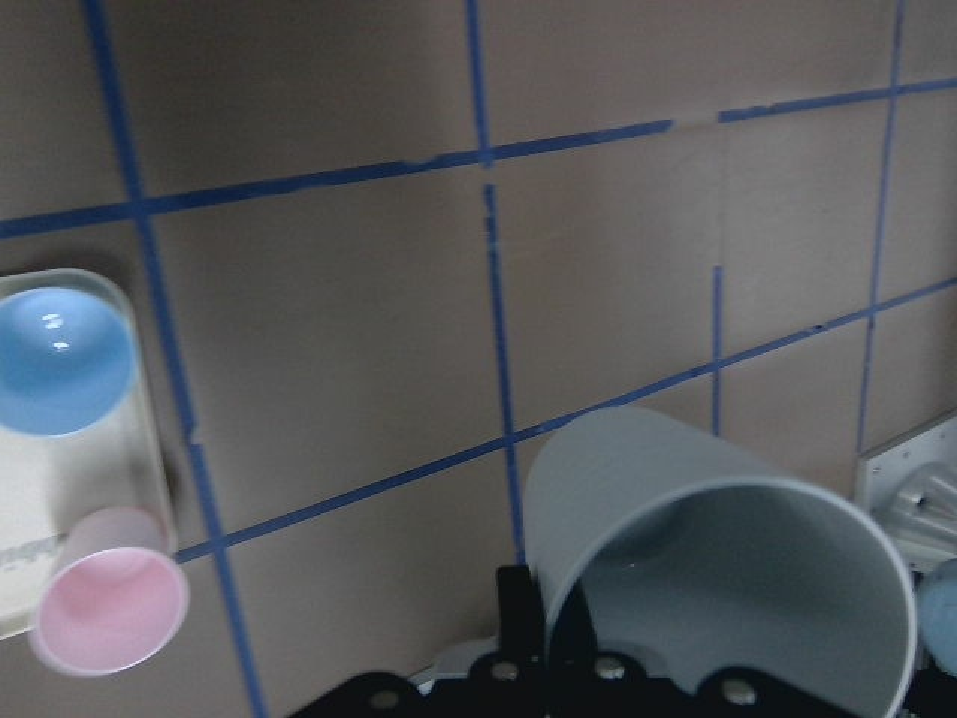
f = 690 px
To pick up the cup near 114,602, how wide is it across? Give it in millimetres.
76 millimeters
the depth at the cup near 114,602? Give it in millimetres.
432 millimeters
